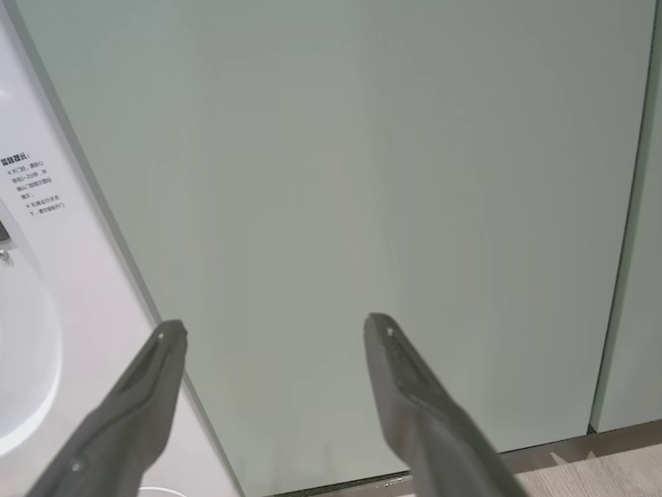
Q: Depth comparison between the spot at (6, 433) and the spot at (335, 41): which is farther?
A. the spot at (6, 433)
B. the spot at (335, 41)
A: A.
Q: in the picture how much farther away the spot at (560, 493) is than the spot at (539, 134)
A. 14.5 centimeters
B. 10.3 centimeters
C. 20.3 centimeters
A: C.
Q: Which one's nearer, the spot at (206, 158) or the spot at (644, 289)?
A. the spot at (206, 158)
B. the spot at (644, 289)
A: A.
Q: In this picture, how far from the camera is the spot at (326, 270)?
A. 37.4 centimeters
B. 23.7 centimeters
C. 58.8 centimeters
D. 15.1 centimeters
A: A.
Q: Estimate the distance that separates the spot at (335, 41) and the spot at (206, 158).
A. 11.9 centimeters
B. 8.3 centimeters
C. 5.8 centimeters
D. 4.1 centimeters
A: A.
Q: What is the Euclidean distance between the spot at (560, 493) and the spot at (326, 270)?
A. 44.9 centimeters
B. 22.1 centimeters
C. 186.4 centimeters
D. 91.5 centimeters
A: A.
